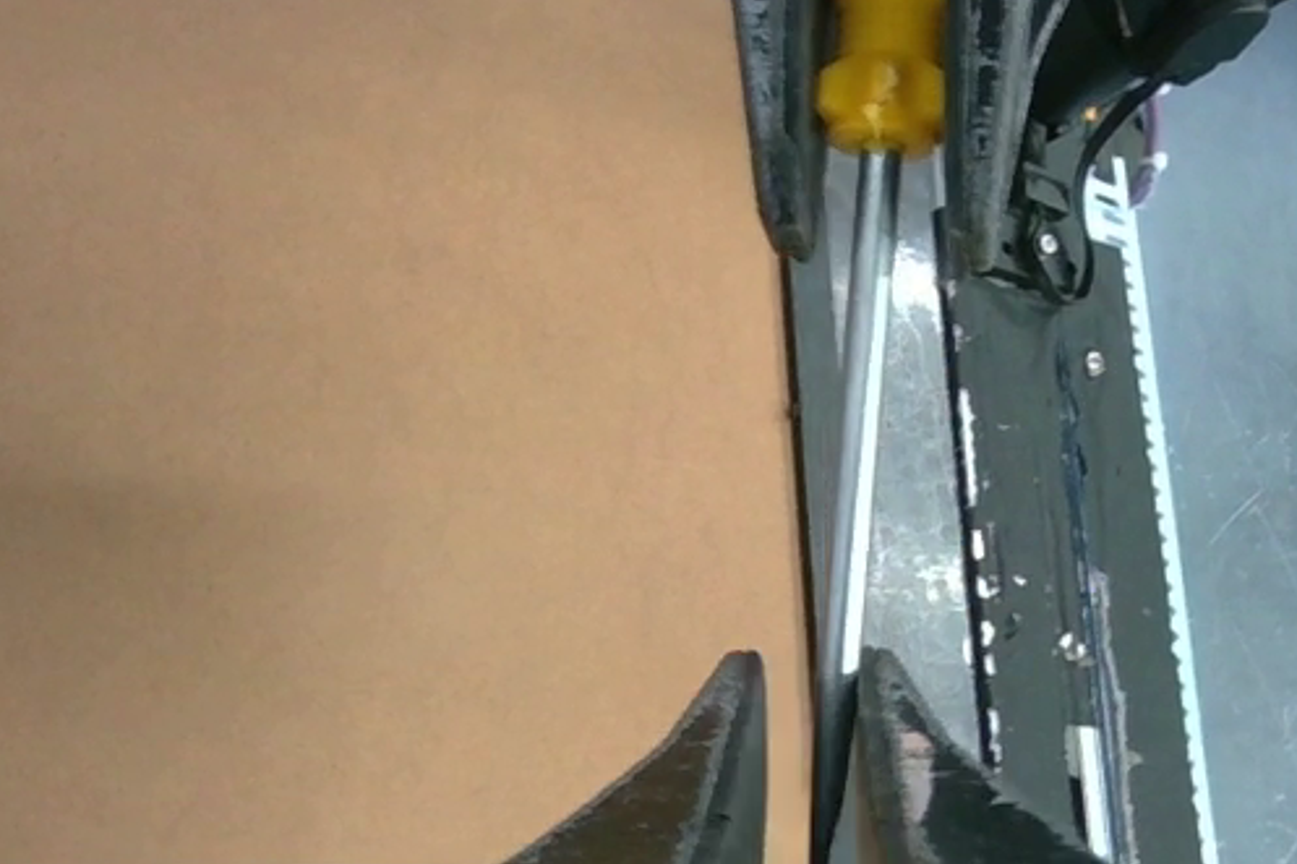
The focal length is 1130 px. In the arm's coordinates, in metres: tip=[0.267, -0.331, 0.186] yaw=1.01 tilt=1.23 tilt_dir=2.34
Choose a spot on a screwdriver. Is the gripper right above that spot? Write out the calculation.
Screwdriver: at (875, 79)
Where the gripper would land: (449, 756)
Gap right in the picture: about -0.017 m (measured parallel to the ground, though from here the point appears right of the landing spot)
Gap up in the picture: about 0.058 m
Picture right, in the arm's axes = (cos(yaw), sin(yaw)) = (cos(1.01), sin(1.01)) = (0.532, 0.847)
Picture up, in the arm's axes = (-sin(yaw), cos(yaw)) = (-0.847, 0.532)
Move = gap right * picture right + gap up * picture up = -0.017 * (0.532, 0.847) + 0.058 * (-0.847, 0.532) = (-0.058, 0.016) m
Goal = tip + move = (0.267, -0.331) + (-0.058, 0.016) = (0.209, -0.315) m
Distance to move = sqrt((-0.058)^2 + 0.016^2) = 0.060 m
Lined up (within 0.02 m)? 0.060 >= 0.02, so no
